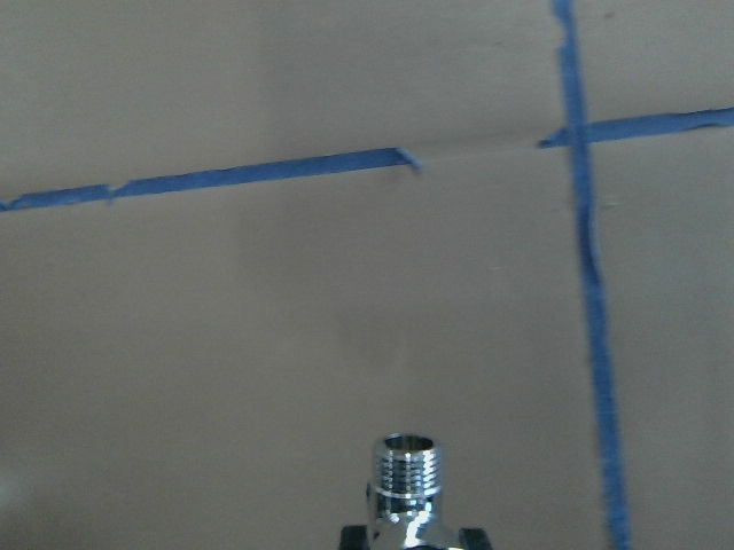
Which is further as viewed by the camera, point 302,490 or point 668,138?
point 302,490

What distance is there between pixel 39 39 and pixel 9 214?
114mm

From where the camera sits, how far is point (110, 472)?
12.61 inches

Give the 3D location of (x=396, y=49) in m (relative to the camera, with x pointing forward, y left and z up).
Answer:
(0.288, -0.015, 0.121)

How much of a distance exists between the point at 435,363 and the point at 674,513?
133 millimetres

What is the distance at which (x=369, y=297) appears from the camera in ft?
0.944

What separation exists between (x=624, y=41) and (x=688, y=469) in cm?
21.1

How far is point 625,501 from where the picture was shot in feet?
0.846

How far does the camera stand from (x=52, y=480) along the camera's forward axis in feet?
1.080

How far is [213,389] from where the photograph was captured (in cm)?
30.7

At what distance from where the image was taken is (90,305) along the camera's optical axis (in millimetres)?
326

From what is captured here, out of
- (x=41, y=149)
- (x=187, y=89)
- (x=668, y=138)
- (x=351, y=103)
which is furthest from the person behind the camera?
(x=41, y=149)

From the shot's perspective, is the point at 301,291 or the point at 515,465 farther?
the point at 301,291

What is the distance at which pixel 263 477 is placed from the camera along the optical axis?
29.9 cm

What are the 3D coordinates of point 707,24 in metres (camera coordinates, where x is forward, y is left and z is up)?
(0.255, -0.164, 0.121)

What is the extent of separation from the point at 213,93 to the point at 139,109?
5.0 centimetres

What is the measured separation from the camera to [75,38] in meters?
0.333

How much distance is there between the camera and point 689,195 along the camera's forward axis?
255 millimetres

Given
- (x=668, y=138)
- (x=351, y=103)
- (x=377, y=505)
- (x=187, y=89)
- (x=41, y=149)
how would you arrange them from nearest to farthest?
1. (x=377, y=505)
2. (x=668, y=138)
3. (x=351, y=103)
4. (x=187, y=89)
5. (x=41, y=149)

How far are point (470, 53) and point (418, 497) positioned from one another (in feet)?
0.744

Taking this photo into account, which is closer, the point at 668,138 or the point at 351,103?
the point at 668,138

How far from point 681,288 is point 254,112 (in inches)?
9.58

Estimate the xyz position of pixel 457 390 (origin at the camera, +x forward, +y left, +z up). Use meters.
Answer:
(0.277, -0.046, -0.061)
